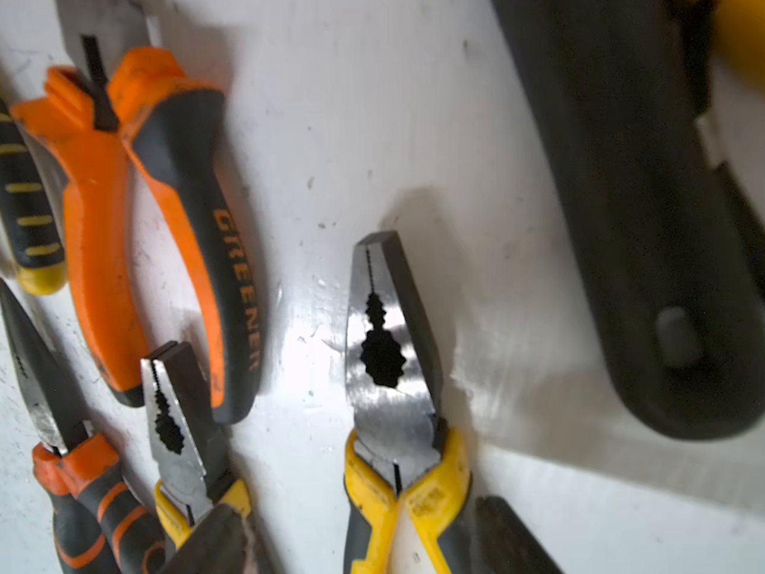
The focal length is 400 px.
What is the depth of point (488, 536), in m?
0.083
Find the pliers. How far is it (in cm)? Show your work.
Pixel: (407, 457)
Edge pixels: (345, 452), (464, 444)
Apparent size = sqrt((464 - 345)^2 + (452 - 444)^2) = 119 px
Physical size ≈ 3.2 cm
Depth = focal length * physical size / apparent size = 400 * 3.2 / 119 = 10.8 cm
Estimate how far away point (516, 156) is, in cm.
8.3
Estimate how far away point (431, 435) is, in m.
0.096
